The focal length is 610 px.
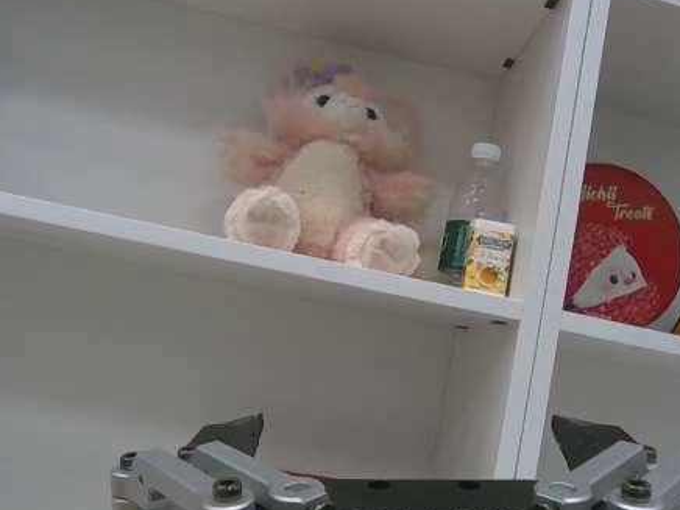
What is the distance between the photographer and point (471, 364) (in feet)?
2.202

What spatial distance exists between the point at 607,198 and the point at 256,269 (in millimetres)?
454

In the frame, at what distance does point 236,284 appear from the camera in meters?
0.754

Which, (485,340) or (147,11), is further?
(147,11)

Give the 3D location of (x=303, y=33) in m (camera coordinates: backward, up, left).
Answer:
(-0.821, 0.291, 0.047)

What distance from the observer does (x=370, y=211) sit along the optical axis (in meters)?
0.701

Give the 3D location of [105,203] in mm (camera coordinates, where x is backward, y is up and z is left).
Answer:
(-776, 63, 289)

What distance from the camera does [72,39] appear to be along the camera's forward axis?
0.802m

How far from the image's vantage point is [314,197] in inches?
25.76

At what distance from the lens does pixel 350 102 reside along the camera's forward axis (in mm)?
698

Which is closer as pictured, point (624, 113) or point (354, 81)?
point (354, 81)

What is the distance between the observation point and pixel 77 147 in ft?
2.573

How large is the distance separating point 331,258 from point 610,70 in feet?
1.390

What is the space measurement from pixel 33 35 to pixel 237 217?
1.444 ft

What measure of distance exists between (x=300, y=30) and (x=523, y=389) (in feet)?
1.786

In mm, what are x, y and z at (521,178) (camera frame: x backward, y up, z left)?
(-635, 80, -191)

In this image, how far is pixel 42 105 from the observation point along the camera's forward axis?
2.588 feet

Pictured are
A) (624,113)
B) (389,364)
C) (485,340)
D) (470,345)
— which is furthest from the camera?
(624,113)

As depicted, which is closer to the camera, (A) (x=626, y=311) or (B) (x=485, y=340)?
(B) (x=485, y=340)

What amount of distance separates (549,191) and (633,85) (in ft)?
1.013

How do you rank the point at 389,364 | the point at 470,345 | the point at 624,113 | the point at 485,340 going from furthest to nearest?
the point at 624,113 → the point at 389,364 → the point at 470,345 → the point at 485,340

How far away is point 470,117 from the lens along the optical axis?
0.819 meters

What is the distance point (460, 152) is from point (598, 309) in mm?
270
